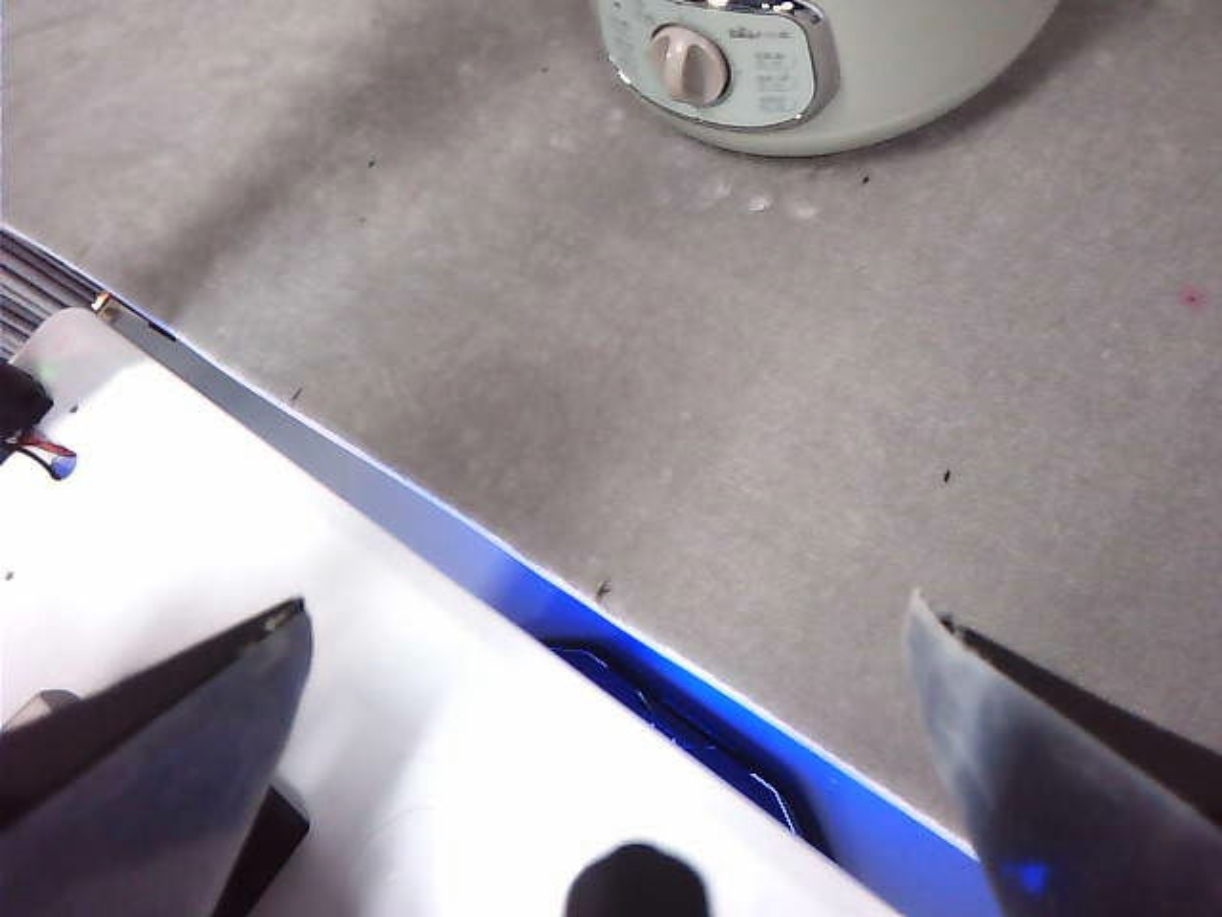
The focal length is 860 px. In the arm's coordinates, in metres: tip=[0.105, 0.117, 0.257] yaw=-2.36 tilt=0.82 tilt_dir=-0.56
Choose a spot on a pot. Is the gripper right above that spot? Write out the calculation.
Pot: pixel (804, 65)
Spot straight below the gripper: (763, 760)
Offset right in the image ≈ 0.041 m
Offset up in the image ≈ 0.271 m
Image right, in the arm's axes = (cos(yaw), sin(yaw)) = (cos(-2.36), sin(-2.36)) = (-0.710, -0.704)
Image up, in the arm's axes = (-sin(yaw), cos(yaw)) = (0.704, -0.710)
Move = offset right · image right + offset up · image up = 0.041 · (-0.710, -0.704) + 0.271 · (0.704, -0.710) = (0.162, -0.221) m
Goal = tip + move = (0.105, 0.117) + (0.162, -0.221) = (0.267, -0.104) m
Length of the move = √(0.162² + (-0.221)²) = 0.274 m
Lined up (within 0.02 m)? 0.274 ≥ 0.02, so no
